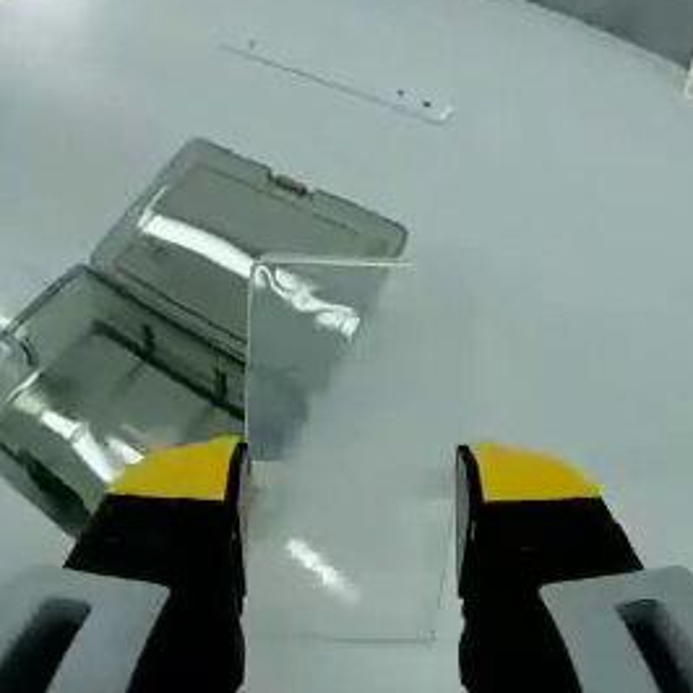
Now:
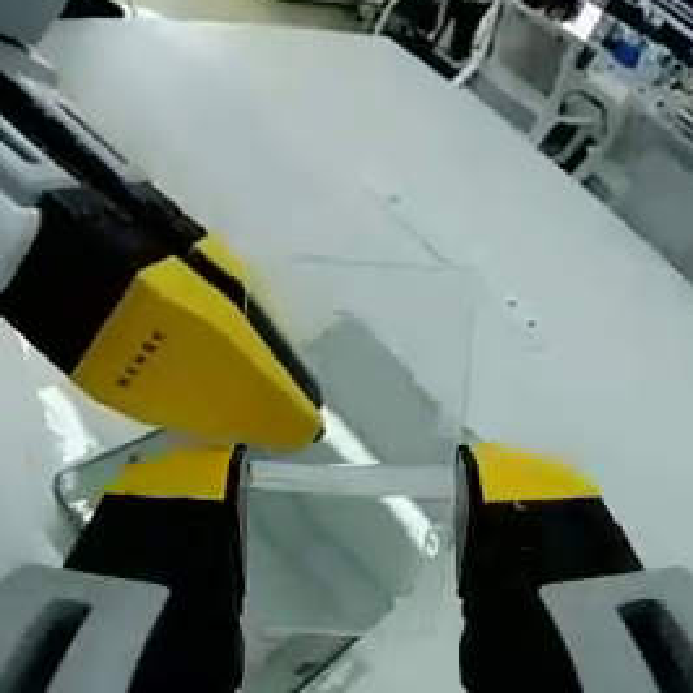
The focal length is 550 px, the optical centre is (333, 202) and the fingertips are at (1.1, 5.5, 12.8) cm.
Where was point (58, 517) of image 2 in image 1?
out of view
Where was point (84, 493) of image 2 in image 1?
out of view
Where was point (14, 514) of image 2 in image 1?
out of view
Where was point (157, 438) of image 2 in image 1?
[57, 302]
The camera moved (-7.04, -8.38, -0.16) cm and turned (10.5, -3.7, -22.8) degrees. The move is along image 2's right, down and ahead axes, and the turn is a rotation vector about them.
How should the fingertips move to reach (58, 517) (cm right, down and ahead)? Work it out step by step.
In image 1: out of view, so can't triangulate
Estimated depth: about 24.8 cm
Right of the camera: about -15.7 cm
Down from the camera: about 18.0 cm
Offset = (right, down, depth) - fingertips = (-15.7, 18.0, 24.8) - (1.1, 5.5, 12.8) = (-16.8, 12.5, 12.0) cm
Is that point where the fingertips would close? no
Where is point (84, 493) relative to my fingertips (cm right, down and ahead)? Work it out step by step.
In image 1: out of view, so can't triangulate
Estimated depth: about 24.0 cm
Right of the camera: about -13.2 cm
Down from the camera: about 15.4 cm
Offset = (right, down, depth) - fingertips = (-13.2, 15.4, 24.0) - (1.1, 5.5, 12.8) = (-14.3, 9.9, 11.2) cm
Is that point where the fingertips would close? no
